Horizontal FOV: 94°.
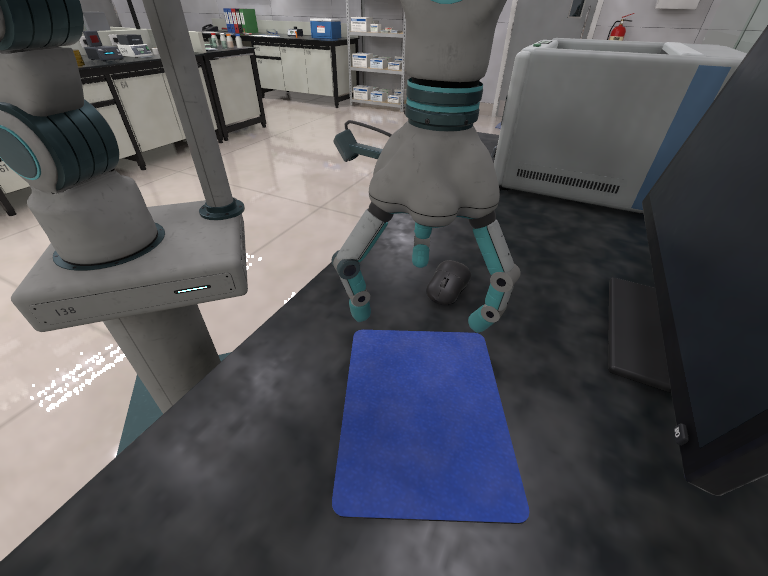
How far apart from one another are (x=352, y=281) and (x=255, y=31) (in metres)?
7.383

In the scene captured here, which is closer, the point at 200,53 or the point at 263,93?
the point at 200,53

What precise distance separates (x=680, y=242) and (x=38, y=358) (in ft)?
7.423

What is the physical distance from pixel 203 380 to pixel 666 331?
591 mm

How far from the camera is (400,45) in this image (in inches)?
206.13

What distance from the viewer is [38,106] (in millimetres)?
470

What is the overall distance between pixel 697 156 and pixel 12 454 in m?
2.081

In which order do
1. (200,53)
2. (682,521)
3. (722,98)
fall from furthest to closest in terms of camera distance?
(200,53), (722,98), (682,521)

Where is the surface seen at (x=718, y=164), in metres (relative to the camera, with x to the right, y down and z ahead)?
(0.457, -0.169, 0.489)

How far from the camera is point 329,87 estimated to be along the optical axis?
5313mm

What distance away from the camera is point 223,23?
6.257 m

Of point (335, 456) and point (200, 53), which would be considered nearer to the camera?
point (335, 456)

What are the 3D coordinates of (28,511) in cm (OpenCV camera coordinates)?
(-110.7, 69.6, 111.6)

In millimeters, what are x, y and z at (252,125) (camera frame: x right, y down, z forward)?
(-1703, -2104, 4640)

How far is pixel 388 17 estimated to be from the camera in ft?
16.750

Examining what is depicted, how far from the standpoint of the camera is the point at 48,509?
3.677 feet

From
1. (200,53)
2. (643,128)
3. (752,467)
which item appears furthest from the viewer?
(200,53)

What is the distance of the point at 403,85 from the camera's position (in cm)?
508.4

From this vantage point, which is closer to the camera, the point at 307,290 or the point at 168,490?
the point at 168,490

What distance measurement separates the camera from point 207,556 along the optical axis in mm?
331

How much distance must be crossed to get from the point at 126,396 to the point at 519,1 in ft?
18.217

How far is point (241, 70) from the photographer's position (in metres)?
4.030

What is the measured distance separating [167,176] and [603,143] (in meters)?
3.537
